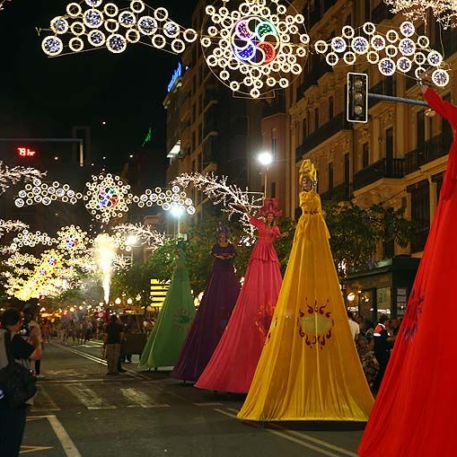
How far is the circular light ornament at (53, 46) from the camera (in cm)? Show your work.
Opposite edges: (41, 46), (63, 46)
Real size ≈ 29.8 cm
Size in pixels = 63 - 41 = 22 px
Focal length ≈ 950 px
Depth = focal length * real size / size in pixels = 950 * 29.8 / 22 = 1286.8 cm
